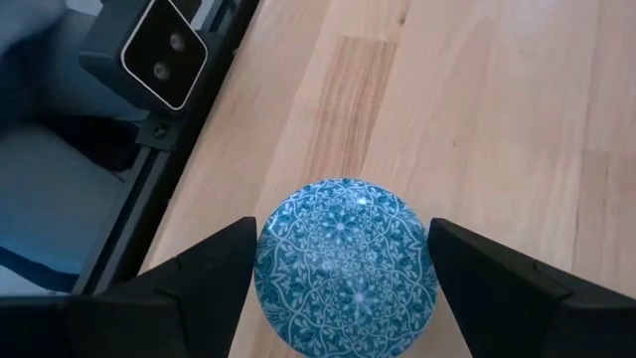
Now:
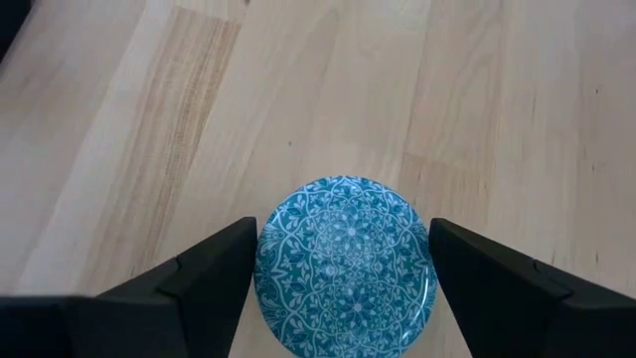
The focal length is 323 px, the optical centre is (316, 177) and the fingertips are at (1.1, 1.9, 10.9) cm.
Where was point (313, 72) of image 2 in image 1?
[471, 77]
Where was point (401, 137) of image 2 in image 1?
[579, 134]
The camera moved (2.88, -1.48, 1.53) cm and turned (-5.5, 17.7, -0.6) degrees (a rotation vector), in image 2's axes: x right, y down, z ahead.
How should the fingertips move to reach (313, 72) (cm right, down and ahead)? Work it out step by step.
Same point in image 1: (471, 77)
Lens distortion: small
With the camera's turn undone = (471, 77) rotated by (5.5, -17.7, 0.6) degrees = (365, 54)
Shift in x = 365 − 313 = 52 px
Pixels from centre = 365 − 316 = 49 px
Depth = (focal length × move right − pixels from centre × move ahead) / shift = (323 × 2.88 − 49 × 1.53) / 52 = (930.24 − 74.97) / 52 = 855.27 / 52 = 16.4 cm
Right of the camera = (x − centre x) × depth / focal length = (313 − 316) × 16.4 / 323 = -0.2 cm
Down from the camera = (y − centre y) × depth / focal length = (72 − 177) × 16.4 / 323 = -5.3 cm
Offset = (right, down, depth) − fingertips = (-0.2, -5.3, 16.4) − (1.1, 1.9, 10.9) = (-1.3, -7.2, 5.5) cm
If I closed now, would that point be between the fingertips? no
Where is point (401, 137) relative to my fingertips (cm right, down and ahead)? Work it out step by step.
Same point in image 1: (579, 134)
Lens distortion: small
With the camera's turn undone = (579, 134) rotated by (5.5, -17.7, 0.6) degrees = (446, 114)
Shift in x = 446 − 401 = 45 px
Pixels from centre = 446 − 316 = 130 px
Depth = (focal length × move right − pixels from centre × move ahead) / shift = (323 × 2.88 − 130 × 1.53) / 45 = (930.24 − 198.9) / 45 = 731.34 / 45 = 16.3 cm
Right of the camera = (x − centre x) × depth / focal length = (401 − 316) × 16.3 / 323 = 4.3 cm
Down from the camera = (y − centre y) × depth / focal length = (137 − 177) × 16.3 / 323 = -2.0 cm
Offset = (right, down, depth) − fingertips = (4.3, -2.0, 16.3) − (1.1, 1.9, 10.9) = (3.2, -3.9, 5.4) cm
If I closed now, would that point be between the fingertips? no
